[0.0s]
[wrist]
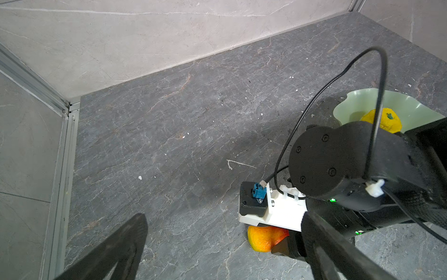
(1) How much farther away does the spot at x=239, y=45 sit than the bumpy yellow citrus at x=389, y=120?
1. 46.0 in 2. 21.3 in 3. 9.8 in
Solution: 3.
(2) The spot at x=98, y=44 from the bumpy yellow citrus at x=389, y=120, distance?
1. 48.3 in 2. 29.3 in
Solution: 2.
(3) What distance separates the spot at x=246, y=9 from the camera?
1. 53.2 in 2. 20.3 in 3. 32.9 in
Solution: 2.
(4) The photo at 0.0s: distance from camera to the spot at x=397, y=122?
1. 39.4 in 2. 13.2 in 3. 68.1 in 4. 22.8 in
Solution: 2.
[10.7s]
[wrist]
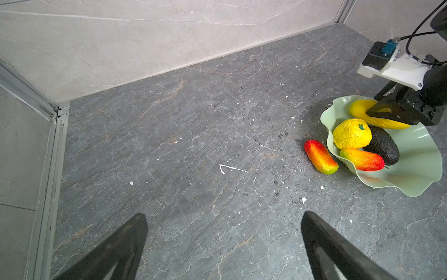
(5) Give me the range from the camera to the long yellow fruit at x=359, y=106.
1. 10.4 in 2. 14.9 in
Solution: 2.
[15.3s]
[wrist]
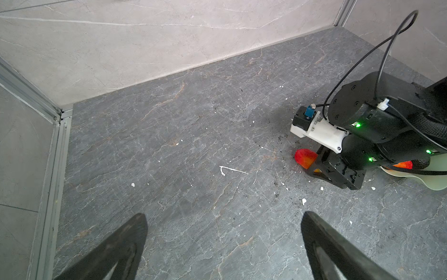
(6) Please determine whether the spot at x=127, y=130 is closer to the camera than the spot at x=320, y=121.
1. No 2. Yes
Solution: 1.
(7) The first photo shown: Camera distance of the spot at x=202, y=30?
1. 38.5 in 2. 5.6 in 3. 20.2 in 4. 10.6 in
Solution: 3.
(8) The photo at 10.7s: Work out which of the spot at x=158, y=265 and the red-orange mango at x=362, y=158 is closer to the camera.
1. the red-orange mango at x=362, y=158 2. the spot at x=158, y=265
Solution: 2.
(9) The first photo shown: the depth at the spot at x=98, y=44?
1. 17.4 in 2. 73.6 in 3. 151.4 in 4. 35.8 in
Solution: 1.
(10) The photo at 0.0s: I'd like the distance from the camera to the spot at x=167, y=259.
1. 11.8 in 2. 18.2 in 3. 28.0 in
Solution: 1.
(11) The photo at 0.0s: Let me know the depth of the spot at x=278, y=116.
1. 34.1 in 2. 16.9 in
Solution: 2.
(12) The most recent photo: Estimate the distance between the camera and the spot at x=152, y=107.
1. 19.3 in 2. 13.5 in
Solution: 1.
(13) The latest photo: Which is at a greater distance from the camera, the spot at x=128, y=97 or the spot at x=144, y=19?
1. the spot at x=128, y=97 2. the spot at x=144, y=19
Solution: 1.
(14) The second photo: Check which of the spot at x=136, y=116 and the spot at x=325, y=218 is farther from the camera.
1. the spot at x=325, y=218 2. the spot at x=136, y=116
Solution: 2.
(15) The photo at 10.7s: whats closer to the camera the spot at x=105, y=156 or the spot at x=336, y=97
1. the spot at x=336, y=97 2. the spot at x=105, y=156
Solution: 2.
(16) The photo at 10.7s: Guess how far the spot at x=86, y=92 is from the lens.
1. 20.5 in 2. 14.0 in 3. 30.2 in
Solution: 1.
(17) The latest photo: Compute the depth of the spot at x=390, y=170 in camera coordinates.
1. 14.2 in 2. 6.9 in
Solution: 1.
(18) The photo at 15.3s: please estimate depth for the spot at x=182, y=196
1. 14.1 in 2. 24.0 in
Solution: 1.
